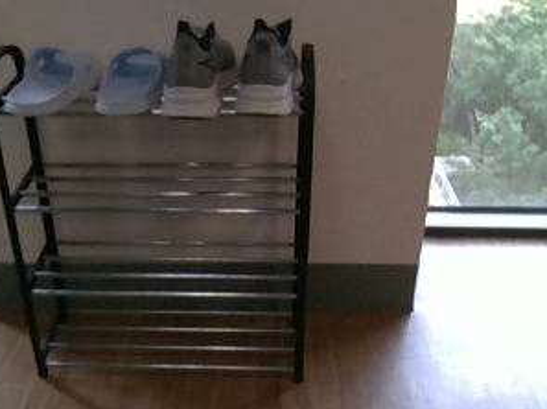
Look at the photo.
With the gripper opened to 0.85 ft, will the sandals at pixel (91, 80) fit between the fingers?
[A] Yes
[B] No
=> A
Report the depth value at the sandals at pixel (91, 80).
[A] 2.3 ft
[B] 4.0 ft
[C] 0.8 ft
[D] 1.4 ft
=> B
